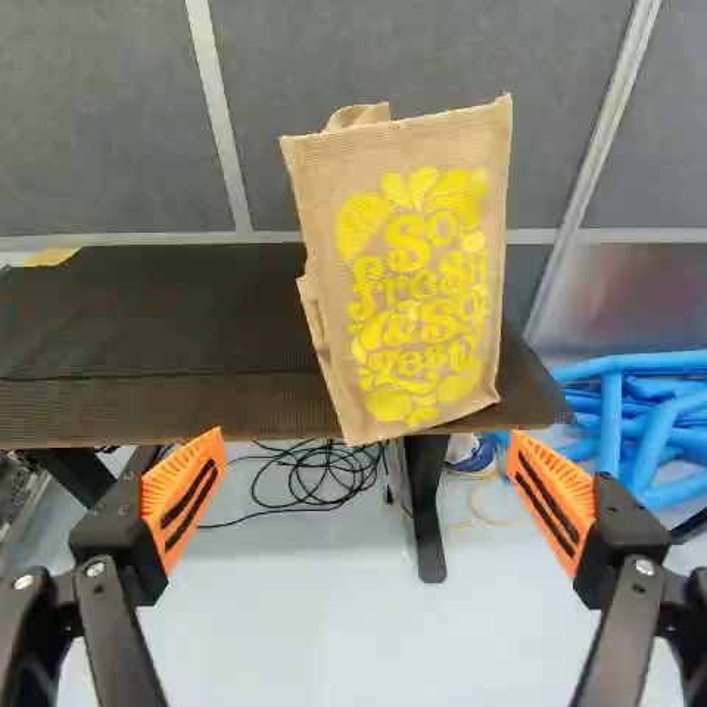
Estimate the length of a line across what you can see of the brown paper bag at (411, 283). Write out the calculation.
Actual size ≈ 32.2 cm
Edges: (395, 119), (426, 427)
Size in pixels = √((426 − 395)² + (427 − 119)²) = 310 px
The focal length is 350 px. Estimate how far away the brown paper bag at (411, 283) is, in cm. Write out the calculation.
Distance from the camera = focal length × actual size ÷ size in pixels = 350 × 32.2 ÷ 310 = 36.4 cm
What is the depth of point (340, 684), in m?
0.744
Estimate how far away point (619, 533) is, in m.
0.111
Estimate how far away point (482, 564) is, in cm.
92.3
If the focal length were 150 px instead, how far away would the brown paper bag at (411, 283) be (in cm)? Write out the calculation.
Distance from the camera = focal length × actual size ÷ size in pixels = 150 × 32.2 ÷ 310 = 15.6 cm
